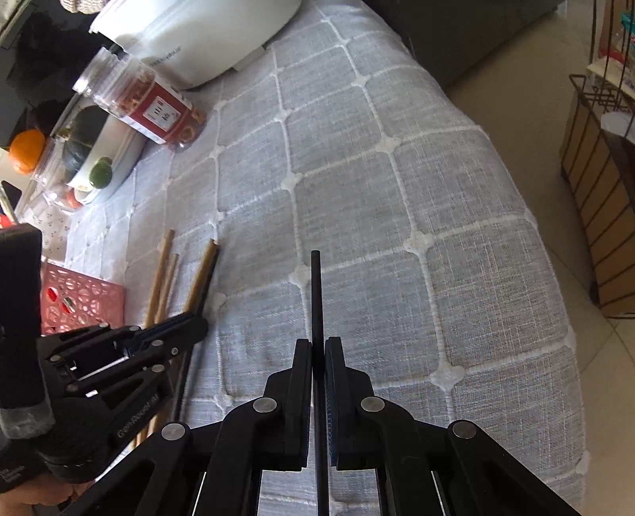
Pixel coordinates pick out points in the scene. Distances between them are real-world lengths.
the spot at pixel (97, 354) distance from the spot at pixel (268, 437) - 14.6 cm
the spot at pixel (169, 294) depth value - 22.9 cm
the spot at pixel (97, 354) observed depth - 13.9 cm
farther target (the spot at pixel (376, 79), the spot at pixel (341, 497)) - The spot at pixel (376, 79)
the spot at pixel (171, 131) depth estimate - 25.0 cm
